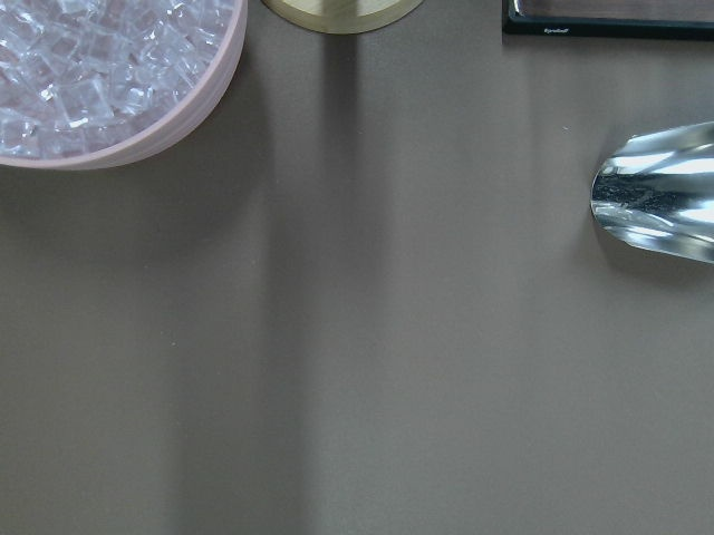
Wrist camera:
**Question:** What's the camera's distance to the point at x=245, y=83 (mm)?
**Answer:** Approx. 351 millimeters.

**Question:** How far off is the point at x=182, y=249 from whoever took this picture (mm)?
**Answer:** Approx. 345 millimeters.

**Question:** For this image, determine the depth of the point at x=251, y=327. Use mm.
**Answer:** Approx. 342 millimeters.

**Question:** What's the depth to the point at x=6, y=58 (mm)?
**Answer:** Approx. 299 millimeters.

